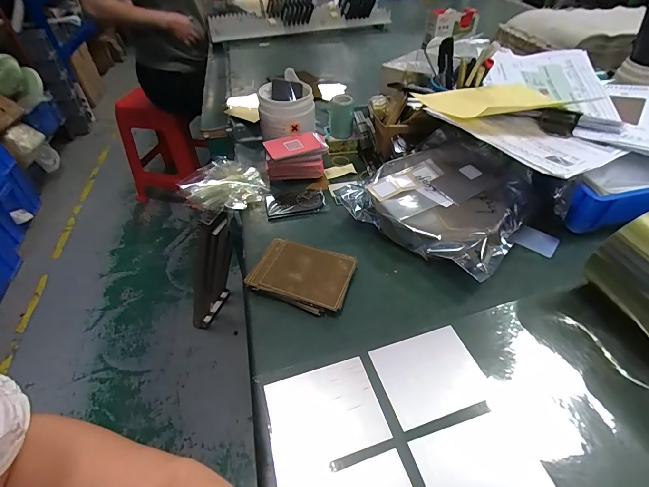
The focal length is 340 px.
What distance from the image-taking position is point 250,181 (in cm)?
55.5

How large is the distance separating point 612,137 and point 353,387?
53.1 centimetres

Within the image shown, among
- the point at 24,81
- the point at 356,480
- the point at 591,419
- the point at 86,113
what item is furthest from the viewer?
the point at 86,113

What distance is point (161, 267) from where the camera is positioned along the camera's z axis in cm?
141.7

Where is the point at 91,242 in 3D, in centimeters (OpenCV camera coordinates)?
(-104.0, -0.3, 152.5)

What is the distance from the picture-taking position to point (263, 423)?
307 mm

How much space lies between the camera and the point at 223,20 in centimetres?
109.0

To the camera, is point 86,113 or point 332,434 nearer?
point 332,434

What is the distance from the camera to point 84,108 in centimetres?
228.1

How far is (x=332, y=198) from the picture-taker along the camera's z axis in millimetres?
538

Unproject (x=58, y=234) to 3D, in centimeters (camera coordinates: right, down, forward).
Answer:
(-121.3, -4.2, 156.0)

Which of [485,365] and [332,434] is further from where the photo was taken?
[485,365]

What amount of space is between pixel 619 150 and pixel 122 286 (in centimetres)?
152.5

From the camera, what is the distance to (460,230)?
422 millimetres

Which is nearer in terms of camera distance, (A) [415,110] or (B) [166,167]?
(A) [415,110]

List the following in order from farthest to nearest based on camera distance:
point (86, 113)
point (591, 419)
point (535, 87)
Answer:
1. point (86, 113)
2. point (535, 87)
3. point (591, 419)

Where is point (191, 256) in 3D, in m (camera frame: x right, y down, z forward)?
(-0.567, 0.056, 1.459)

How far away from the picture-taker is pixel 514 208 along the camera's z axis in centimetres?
46.6

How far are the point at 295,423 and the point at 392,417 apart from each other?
0.290 ft

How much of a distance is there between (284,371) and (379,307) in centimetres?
12.7

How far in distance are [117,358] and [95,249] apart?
0.600 m

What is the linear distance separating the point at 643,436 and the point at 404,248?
0.284m

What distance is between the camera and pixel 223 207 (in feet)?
1.684
